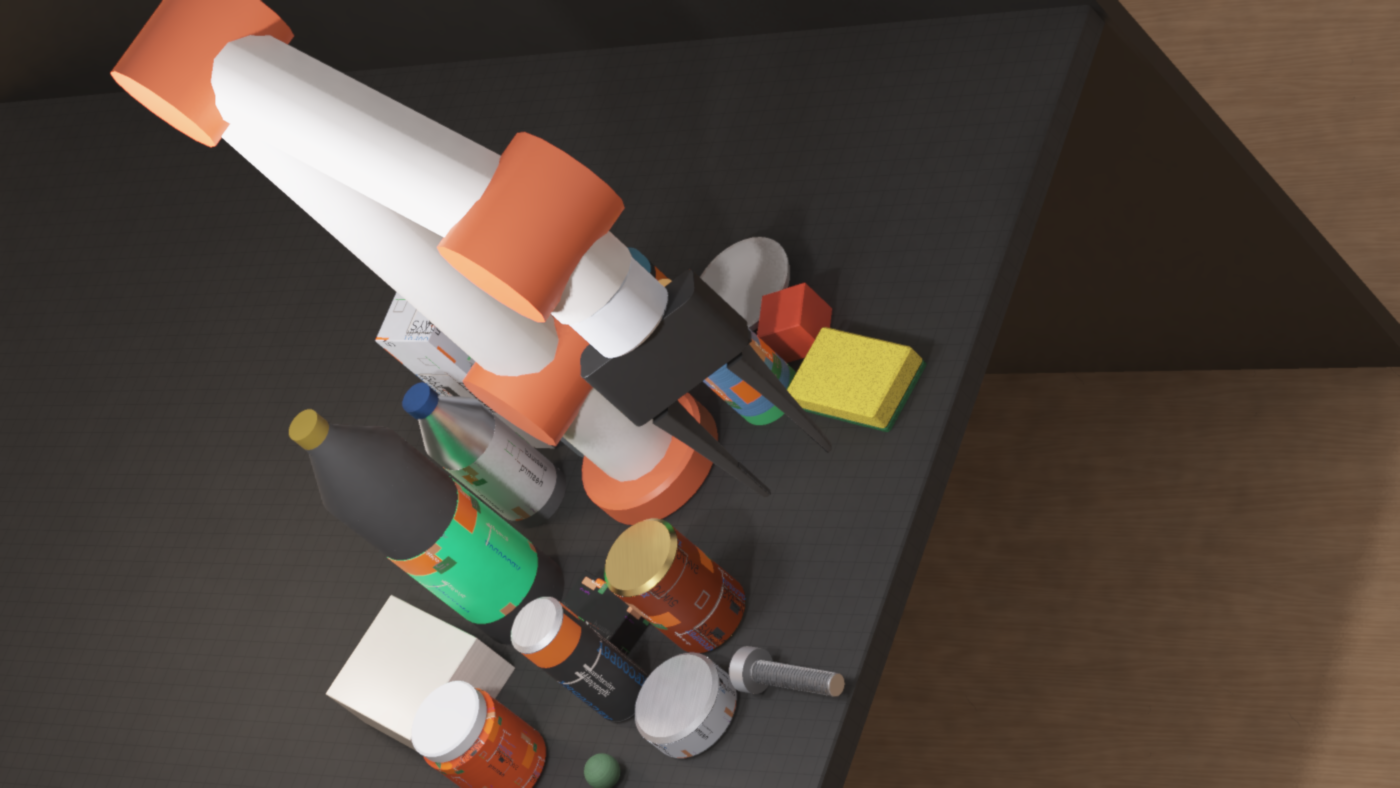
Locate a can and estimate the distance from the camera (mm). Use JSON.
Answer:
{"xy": [685, 705], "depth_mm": 3277}

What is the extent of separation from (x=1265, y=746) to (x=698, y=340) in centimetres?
101.9

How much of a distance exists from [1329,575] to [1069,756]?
312 mm

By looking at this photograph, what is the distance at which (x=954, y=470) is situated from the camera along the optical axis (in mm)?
4184

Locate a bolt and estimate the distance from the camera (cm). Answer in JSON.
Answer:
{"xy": [766, 672], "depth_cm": 325.5}

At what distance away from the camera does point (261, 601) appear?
3.73 meters

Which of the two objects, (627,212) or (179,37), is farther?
(627,212)

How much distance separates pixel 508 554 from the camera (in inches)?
135.25

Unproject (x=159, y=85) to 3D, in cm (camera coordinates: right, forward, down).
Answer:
(-40.7, 298.3, -23.2)

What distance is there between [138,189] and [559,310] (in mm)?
1365

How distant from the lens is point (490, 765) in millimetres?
3342

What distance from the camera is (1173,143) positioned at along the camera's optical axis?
144.04 inches

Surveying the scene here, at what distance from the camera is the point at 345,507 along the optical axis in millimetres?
3337

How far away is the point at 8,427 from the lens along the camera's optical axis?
4.12 meters

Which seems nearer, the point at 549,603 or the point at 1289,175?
the point at 549,603

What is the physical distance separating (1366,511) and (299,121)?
132.0 cm

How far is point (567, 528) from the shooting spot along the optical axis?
11.582 ft

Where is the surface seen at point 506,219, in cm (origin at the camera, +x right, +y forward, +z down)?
(-14.1, 289.0, -12.7)

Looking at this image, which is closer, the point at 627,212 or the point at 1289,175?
the point at 627,212
